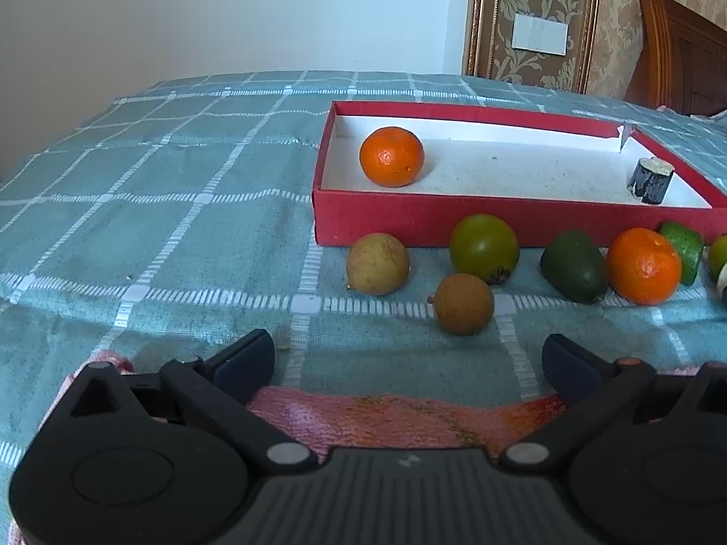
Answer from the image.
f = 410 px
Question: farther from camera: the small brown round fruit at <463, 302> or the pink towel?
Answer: The small brown round fruit.

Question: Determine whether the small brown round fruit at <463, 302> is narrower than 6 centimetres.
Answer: Yes.

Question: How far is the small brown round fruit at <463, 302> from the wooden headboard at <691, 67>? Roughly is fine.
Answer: 146 centimetres.

